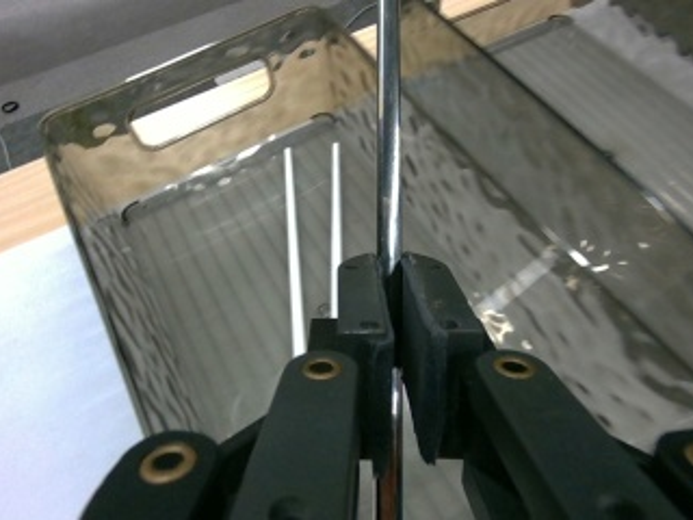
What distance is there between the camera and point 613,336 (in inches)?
8.25

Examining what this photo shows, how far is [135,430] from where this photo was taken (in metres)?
0.22

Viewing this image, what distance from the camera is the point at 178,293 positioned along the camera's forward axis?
0.832 ft

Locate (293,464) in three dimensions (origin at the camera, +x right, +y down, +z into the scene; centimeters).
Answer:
(-0.6, 2.3, 5.2)

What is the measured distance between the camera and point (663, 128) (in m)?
0.29

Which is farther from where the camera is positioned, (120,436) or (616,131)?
(616,131)

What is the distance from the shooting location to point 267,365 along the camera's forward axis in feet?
0.75

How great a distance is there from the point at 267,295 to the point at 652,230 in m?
0.18

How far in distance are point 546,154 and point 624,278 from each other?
6.5 cm

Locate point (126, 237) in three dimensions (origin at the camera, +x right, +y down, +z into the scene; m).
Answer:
(-0.127, -0.013, 0.273)

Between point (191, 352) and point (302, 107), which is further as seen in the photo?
point (302, 107)

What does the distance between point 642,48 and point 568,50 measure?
0.05m

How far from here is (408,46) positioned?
0.943 ft

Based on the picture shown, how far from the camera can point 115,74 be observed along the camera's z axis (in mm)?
1491

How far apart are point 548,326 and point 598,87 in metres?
0.19

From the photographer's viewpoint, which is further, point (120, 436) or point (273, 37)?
point (273, 37)

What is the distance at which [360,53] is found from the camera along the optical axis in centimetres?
23.3
